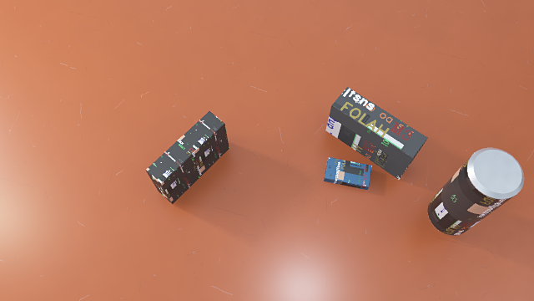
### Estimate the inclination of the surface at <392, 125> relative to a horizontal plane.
0°

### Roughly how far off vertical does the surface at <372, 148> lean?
0°

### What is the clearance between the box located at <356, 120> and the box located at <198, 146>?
128 mm

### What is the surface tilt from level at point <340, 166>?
0°

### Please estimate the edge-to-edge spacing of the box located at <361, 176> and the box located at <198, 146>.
126 mm

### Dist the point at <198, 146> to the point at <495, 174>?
305 mm

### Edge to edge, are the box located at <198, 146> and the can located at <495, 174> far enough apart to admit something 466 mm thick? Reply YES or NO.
NO

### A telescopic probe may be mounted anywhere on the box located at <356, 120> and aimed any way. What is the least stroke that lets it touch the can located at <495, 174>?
44 mm

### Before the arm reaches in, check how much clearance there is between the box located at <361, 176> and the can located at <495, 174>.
73 mm

